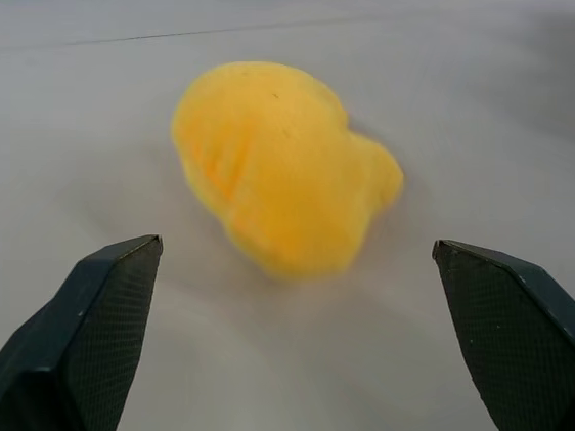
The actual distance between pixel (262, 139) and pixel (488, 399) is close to 9 cm.
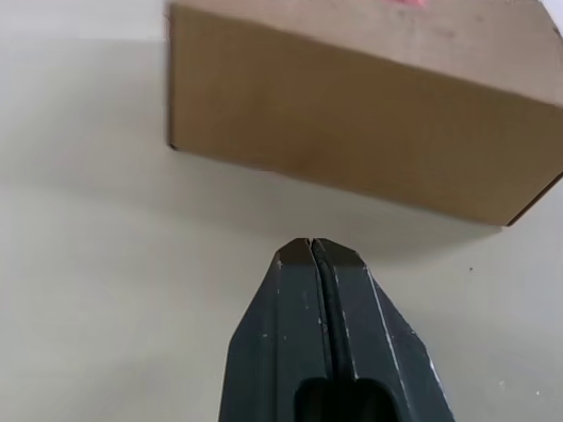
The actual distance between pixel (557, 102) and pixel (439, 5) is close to 6 cm.
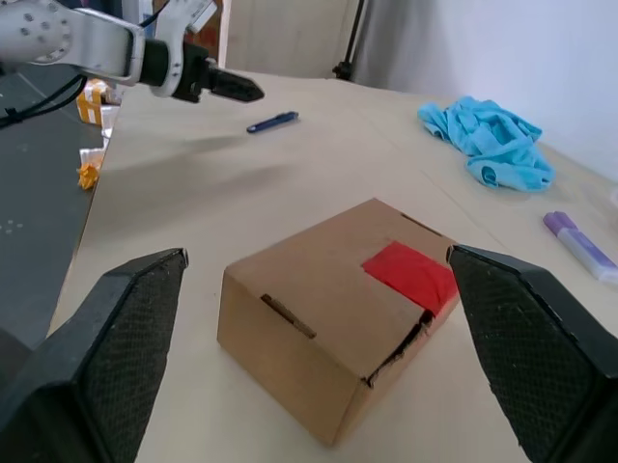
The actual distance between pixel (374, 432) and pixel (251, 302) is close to 9 cm.
